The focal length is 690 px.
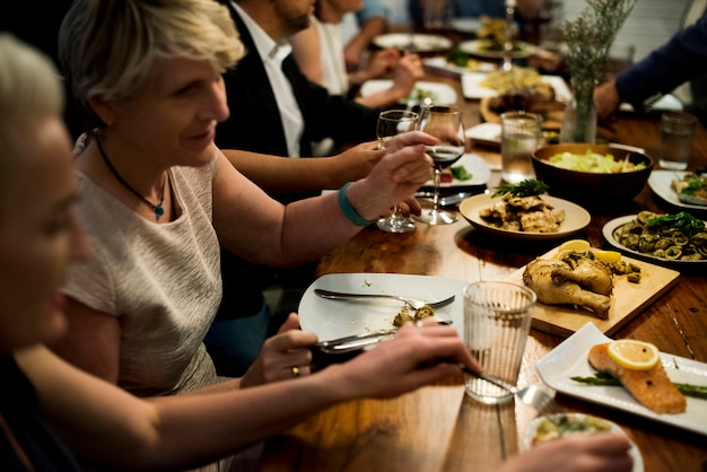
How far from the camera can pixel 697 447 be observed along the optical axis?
0.98 m

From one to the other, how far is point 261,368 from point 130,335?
25 cm

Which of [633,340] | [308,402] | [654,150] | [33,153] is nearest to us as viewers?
[33,153]

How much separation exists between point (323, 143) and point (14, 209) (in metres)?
2.40

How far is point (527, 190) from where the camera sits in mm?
1718

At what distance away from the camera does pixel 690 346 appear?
1.23m

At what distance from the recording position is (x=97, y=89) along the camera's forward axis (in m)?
1.10

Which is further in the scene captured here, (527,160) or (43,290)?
(527,160)

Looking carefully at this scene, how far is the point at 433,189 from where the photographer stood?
2.02 m

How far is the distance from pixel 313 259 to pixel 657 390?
81 centimetres

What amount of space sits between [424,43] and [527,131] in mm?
2282

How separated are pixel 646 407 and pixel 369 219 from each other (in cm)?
72

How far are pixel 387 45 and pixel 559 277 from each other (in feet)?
10.2

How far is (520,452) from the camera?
3.13 feet

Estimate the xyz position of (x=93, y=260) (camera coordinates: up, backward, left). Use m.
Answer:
(-0.04, -1.09, 0.41)

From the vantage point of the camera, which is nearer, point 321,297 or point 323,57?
point 321,297

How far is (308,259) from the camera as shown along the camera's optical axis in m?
1.62

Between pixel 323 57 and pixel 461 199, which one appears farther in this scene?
pixel 323 57

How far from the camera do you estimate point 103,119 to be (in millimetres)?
1164

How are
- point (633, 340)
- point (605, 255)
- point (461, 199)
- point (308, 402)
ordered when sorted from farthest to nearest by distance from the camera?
point (461, 199), point (605, 255), point (633, 340), point (308, 402)

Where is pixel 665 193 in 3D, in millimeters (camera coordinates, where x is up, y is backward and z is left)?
(117, -1911, -861)

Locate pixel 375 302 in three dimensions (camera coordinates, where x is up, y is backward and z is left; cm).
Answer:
(-13, -135, -4)

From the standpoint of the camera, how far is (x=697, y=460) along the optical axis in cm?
95
